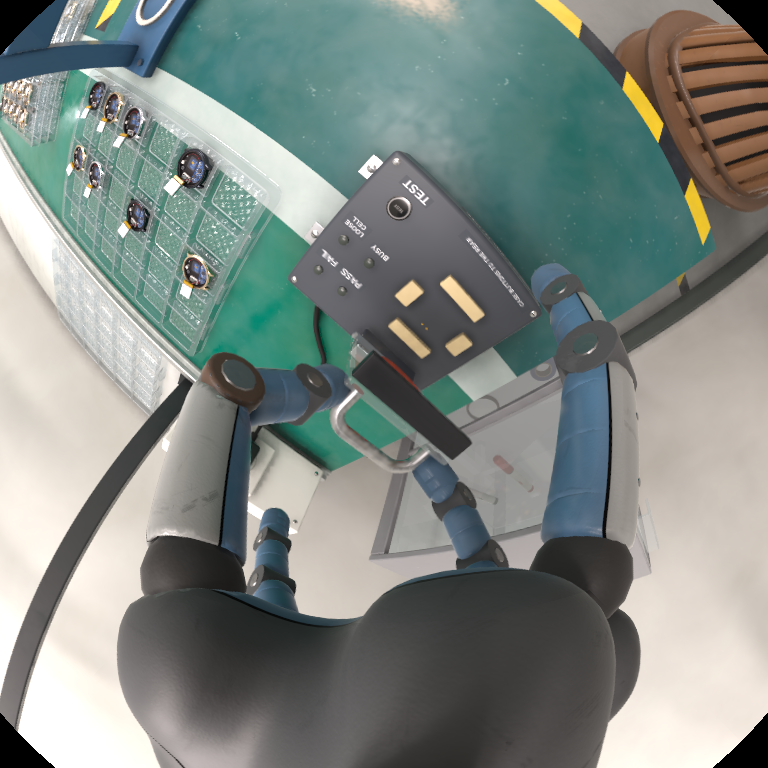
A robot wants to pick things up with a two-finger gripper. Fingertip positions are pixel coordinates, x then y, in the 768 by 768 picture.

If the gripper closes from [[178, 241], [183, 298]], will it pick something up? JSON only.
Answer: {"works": false, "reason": "misses"}

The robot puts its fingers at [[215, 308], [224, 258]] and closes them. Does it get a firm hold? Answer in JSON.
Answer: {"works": false, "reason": "slips"}

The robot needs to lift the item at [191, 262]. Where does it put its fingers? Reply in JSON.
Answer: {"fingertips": [[194, 295], [202, 245]]}

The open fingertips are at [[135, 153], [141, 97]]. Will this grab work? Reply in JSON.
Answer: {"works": true}

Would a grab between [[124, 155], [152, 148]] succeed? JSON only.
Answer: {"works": false, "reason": "slips"}

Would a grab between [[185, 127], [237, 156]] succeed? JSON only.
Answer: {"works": false, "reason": "misses"}

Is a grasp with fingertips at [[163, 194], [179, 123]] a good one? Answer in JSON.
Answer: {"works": false, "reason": "misses"}

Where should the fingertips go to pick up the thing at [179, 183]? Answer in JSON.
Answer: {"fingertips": [[193, 137], [197, 198]]}

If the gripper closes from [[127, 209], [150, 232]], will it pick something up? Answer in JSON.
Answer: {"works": true}

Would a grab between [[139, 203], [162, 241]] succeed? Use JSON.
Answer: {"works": false, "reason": "finger_hits_object"}

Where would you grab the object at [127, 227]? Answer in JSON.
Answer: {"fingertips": [[128, 197], [150, 234]]}

